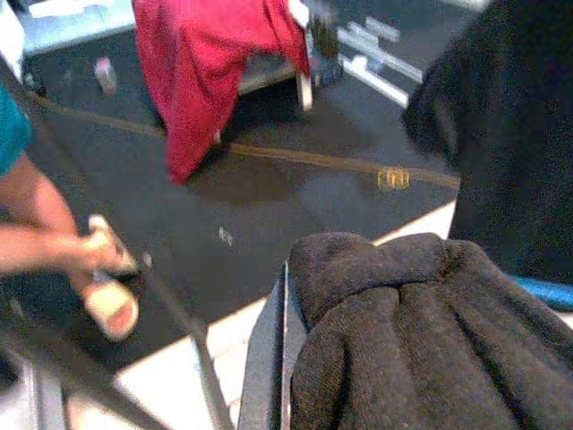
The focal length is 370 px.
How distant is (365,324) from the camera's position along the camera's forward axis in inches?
2.58

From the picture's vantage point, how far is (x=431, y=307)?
2.75 inches

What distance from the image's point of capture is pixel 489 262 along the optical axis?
7.9cm

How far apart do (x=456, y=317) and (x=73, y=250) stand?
0.952m

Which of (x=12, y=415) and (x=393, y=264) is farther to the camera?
(x=12, y=415)

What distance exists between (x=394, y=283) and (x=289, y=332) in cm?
2.4

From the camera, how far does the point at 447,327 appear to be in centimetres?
6.6

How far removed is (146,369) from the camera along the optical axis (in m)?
0.895

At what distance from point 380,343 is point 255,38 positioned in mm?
1227

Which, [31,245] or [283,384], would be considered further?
[31,245]

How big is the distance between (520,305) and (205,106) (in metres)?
1.234

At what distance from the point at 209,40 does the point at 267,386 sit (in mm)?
1231

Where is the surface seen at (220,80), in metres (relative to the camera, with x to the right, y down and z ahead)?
(-0.222, -0.430, 1.162)

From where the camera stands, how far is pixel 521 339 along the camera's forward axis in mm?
65

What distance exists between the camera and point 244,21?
115.4 centimetres

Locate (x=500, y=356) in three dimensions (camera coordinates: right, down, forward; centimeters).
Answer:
(3.6, 2.4, 6.1)

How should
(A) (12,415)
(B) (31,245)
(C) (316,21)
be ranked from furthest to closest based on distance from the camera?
1. (C) (316,21)
2. (B) (31,245)
3. (A) (12,415)

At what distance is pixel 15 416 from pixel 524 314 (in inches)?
28.48

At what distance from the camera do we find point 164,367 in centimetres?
89.6

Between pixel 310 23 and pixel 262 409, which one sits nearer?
pixel 262 409

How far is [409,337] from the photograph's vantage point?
6.5 cm

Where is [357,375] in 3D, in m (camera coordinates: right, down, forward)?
(0.011, 0.027, 0.060)

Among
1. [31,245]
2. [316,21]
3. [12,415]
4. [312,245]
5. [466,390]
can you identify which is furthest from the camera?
[316,21]
